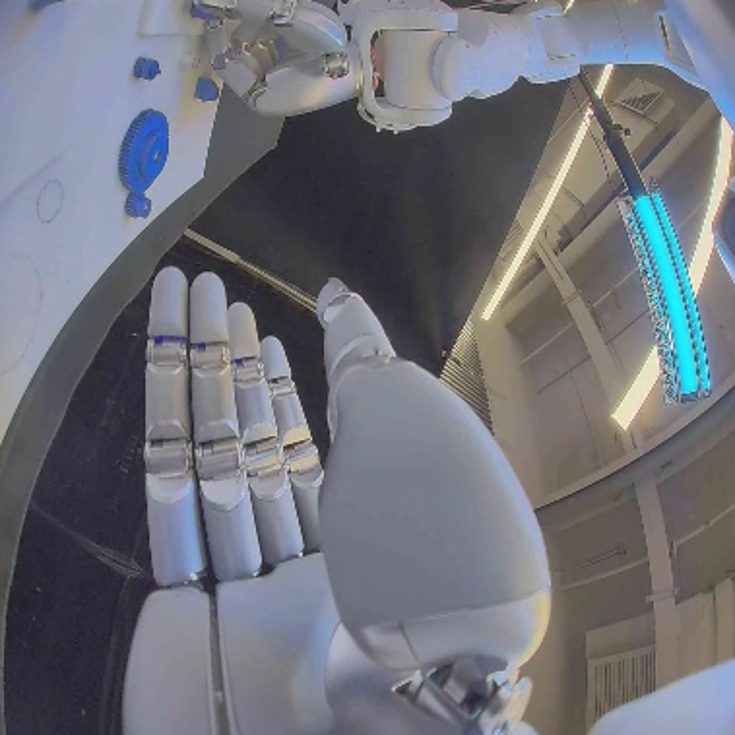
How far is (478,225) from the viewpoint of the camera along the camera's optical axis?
115.7 centimetres

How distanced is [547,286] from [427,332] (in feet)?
6.588

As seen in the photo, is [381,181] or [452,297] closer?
[381,181]

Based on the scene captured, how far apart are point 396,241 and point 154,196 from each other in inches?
40.60

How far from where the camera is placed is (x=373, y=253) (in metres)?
1.124

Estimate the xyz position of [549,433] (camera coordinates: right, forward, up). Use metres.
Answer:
(1.756, 2.133, -0.471)

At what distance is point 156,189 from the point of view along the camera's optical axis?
0.196 metres

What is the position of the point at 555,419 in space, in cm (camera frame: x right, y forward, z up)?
(183.1, 214.9, -37.0)

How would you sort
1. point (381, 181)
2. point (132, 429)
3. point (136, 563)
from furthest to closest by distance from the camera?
1. point (381, 181)
2. point (132, 429)
3. point (136, 563)

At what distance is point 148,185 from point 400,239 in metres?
1.066

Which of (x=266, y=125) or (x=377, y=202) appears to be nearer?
(x=266, y=125)

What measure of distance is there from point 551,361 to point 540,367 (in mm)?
136

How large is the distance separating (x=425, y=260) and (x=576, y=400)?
6.802 ft

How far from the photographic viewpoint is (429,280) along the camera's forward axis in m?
1.236

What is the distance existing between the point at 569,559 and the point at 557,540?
6.12 inches

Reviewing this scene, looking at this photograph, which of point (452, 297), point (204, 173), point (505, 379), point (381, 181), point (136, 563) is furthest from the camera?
point (505, 379)

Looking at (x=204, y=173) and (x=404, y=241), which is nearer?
(x=204, y=173)

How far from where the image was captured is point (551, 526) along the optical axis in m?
1.574

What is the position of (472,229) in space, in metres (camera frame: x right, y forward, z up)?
(0.509, 1.162, 0.539)

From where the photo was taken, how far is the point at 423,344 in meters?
1.387

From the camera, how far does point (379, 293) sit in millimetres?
1212

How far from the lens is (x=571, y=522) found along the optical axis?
4.785ft

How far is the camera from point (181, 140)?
0.659 feet
